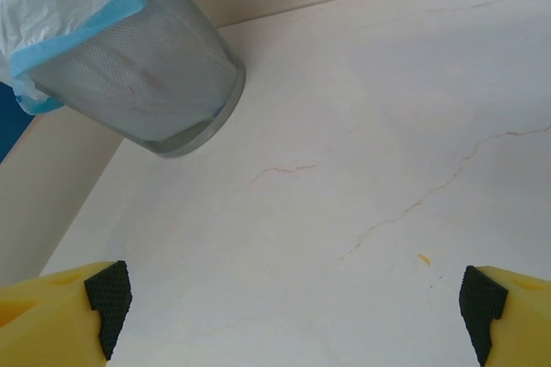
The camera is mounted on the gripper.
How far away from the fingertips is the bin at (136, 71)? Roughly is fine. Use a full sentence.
The Euclidean distance from the gripper fingertips to the bin at (136, 71) is 16in.

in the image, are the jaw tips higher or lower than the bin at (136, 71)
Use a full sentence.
In the image, the jaw tips appear lower than the bin at (136, 71).

